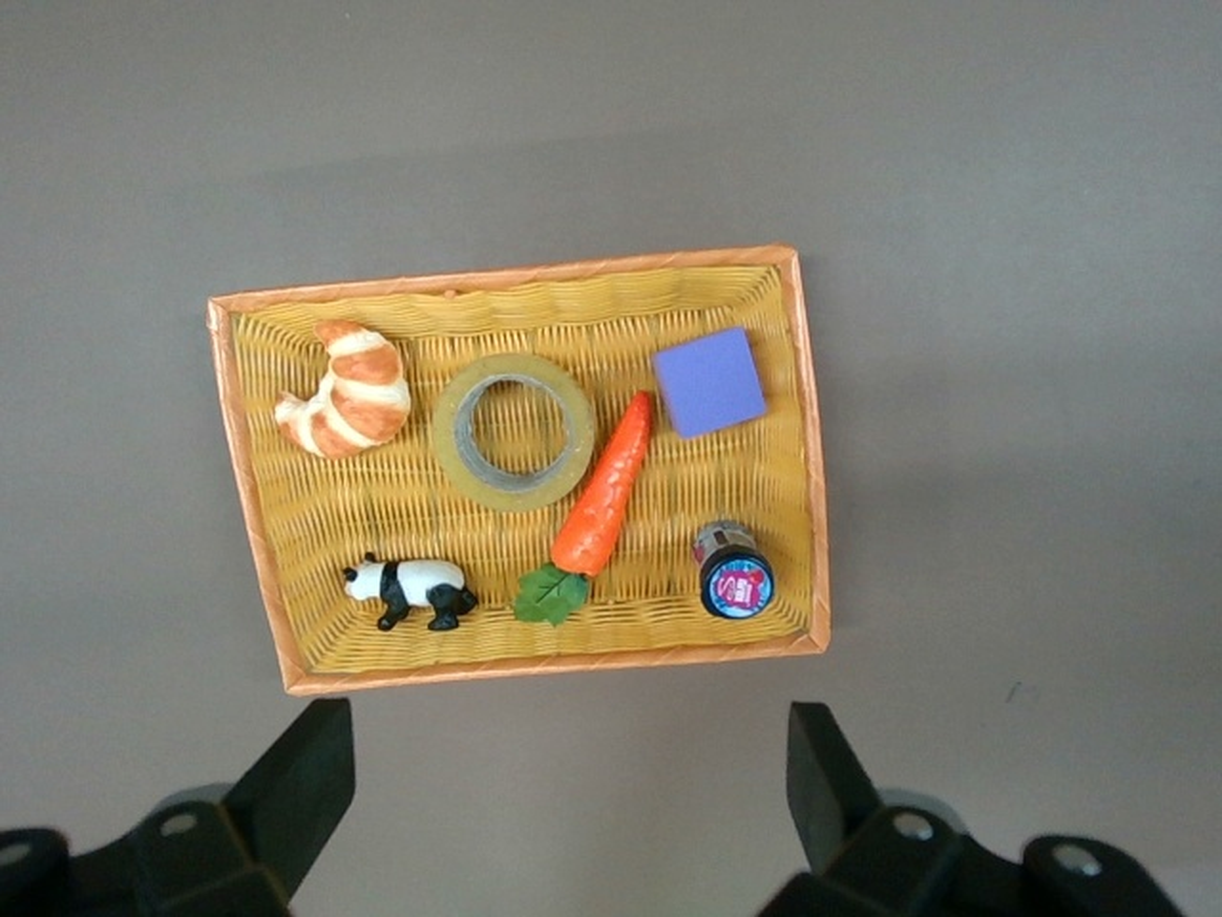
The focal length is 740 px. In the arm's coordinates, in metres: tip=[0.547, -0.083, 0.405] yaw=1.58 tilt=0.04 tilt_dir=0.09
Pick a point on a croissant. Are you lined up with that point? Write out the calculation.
Croissant: pixel (358, 409)
Going straight down, the gripper lands at: (601, 487)
Error right in the image ~ -0.165 m
Error up in the image ~ 0.061 m
Image right, in the arm's axes = (cos(yaw), sin(yaw)) = (cos(1.58), sin(1.58)) = (-0.009, 1.000)
Image up, in the arm's axes = (-sin(yaw), cos(yaw)) = (-1.000, -0.009)
Move = error right * image right + error up * image up = -0.165 * (-0.009, 1.000) + 0.061 * (-1.000, -0.009) = (-0.060, -0.166) m
Target = tip + move = (0.547, -0.083) + (-0.060, -0.166) = (0.487, -0.249) m
Distance to move = sqrt((-0.060)**2 + (-0.166)**2) = 0.177 m
Lined up (within 0.02 m)? 0.177 >= 0.02, so no
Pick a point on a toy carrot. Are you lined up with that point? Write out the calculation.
Toy carrot: pixel (554, 591)
Going straight down, the gripper lands at: (601, 487)
Error right in the image ~ -0.037 m
Error up in the image ~ -0.076 m
Image right, in the arm's axes = (cos(yaw), sin(yaw)) = (cos(1.58), sin(1.58)) = (-0.009, 1.000)
Image up, in the arm's axes = (-sin(yaw), cos(yaw)) = (-1.000, -0.009)
Move = error right * image right + error up * image up = -0.037 * (-0.009, 1.000) + (-0.076) * (-1.000, -0.009) = (0.076, -0.036) m
Target = tip + move = (0.547, -0.083) + (0.076, -0.036) = (0.623, -0.119) m
Distance to move = sqrt(0.076**2 + (-0.036)**2) = 0.084 m
Lined up (within 0.02 m)? 0.084 >= 0.02, so no
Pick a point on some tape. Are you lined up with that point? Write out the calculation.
Tape: pixel (489, 486)
Going straight down, the gripper lands at: (601, 487)
Error right in the image ~ -0.078 m
Error up in the image ~ 0.006 m
Image right, in the arm's axes = (cos(yaw), sin(yaw)) = (cos(1.58), sin(1.58)) = (-0.009, 1.000)
Image up, in the arm's axes = (-sin(yaw), cos(yaw)) = (-1.000, -0.009)
Move = error right * image right + error up * image up = -0.078 * (-0.009, 1.000) + 0.006 * (-1.000, -0.009) = (-0.005, -0.078) m
Target = tip + move = (0.547, -0.083) + (-0.005, -0.078) = (0.542, -0.161) m
Distance to move = sqrt((-0.005)**2 + (-0.078)**2) = 0.078 m
Lined up (within 0.02 m)? 0.078 >= 0.02, so no
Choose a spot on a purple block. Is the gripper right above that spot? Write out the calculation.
Purple block: pixel (707, 373)
Going straight down, the gripper lands at: (601, 487)
Error right in the image ~ 0.073 m
Error up in the image ~ 0.080 m
Image right, in the arm's axes = (cos(yaw), sin(yaw)) = (cos(1.58), sin(1.58)) = (-0.009, 1.000)
Image up, in the arm's axes = (-sin(yaw), cos(yaw)) = (-1.000, -0.009)
Move = error right * image right + error up * image up = 0.073 * (-0.009, 1.000) + 0.080 * (-1.000, -0.009) = (-0.081, 0.072) m
Target = tip + move = (0.547, -0.083) + (-0.081, 0.072) = (0.466, -0.011) m
Distance to move = sqrt((-0.081)**2 + 0.072**2) = 0.108 m
Lined up (within 0.02 m)? 0.108 >= 0.02, so no
